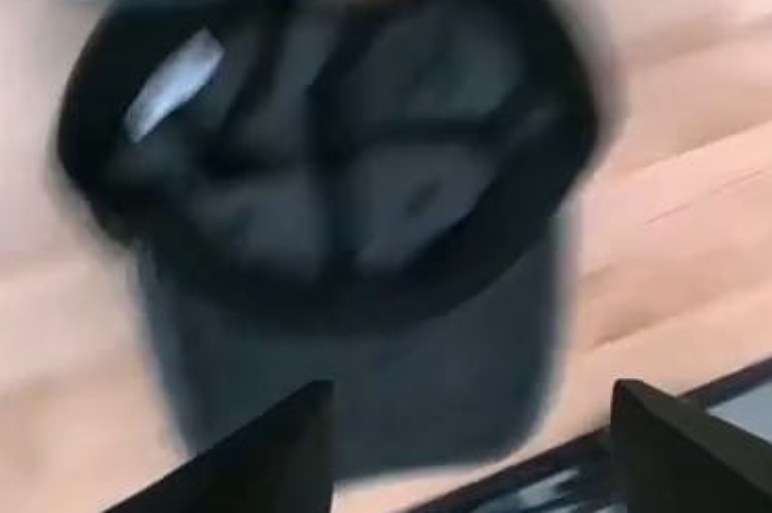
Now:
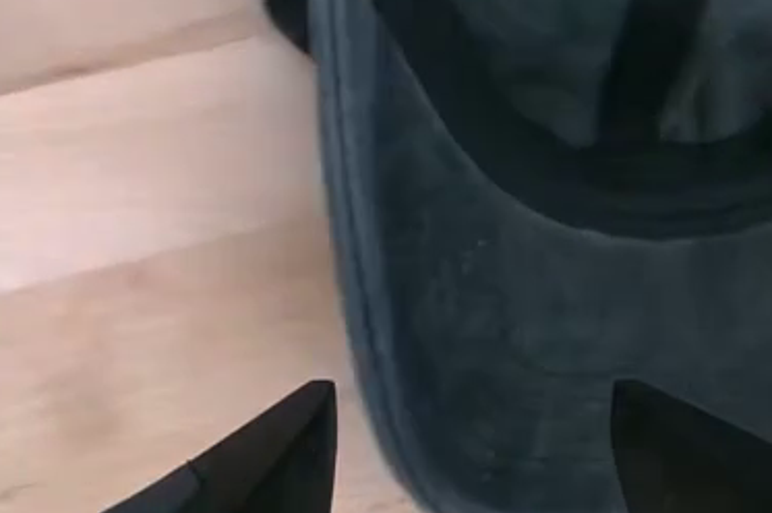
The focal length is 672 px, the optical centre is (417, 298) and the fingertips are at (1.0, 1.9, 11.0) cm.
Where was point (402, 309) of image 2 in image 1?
[199, 384]
